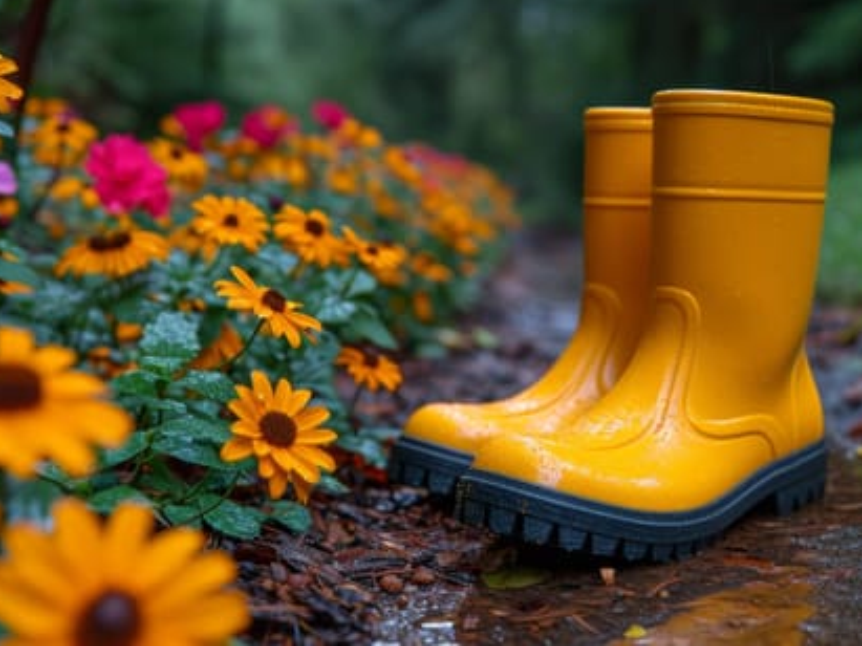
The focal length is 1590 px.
the boot shaft at (743,238), width
approximately 0.112m
Between the magenta flower at (126,177) and the treaded rubber sole at (628,523), what's the distance?
approximately 0.443m
How long is the magenta flower at (126,177) in reality?
approximately 0.072m
What's your best estimate of how long the pair of rubber boots is?
approximately 0.342m
Please work out how wide the black-eyed susan flower at (279,433) is.
approximately 0.071m
